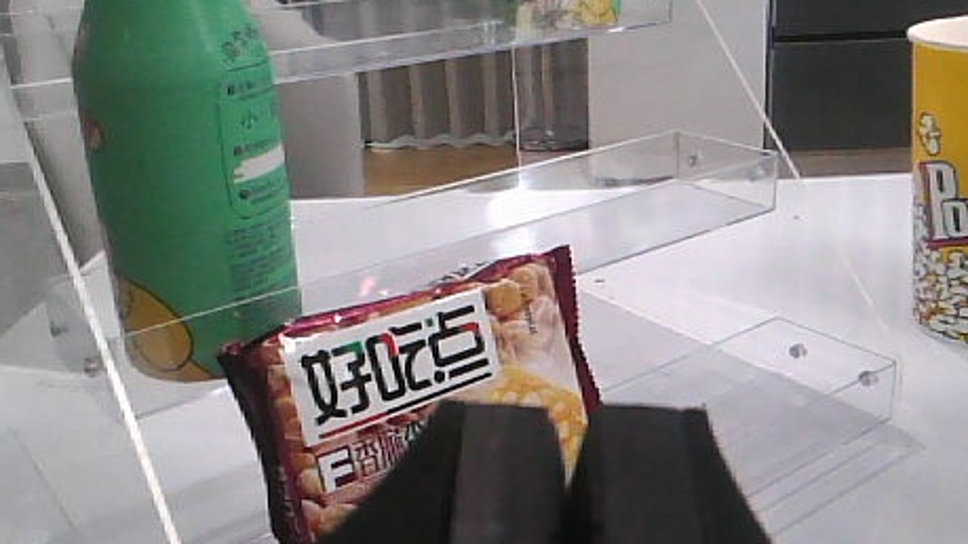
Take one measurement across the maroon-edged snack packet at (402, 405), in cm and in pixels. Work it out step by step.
Real span ~ 13.1 cm
Opposite edges: (257, 448), (583, 352)
Span in pixels = sqrt((583 - 257)**2 + (448 - 352)**2) = 340 px
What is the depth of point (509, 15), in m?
0.505
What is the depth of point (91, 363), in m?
0.350
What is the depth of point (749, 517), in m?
0.095
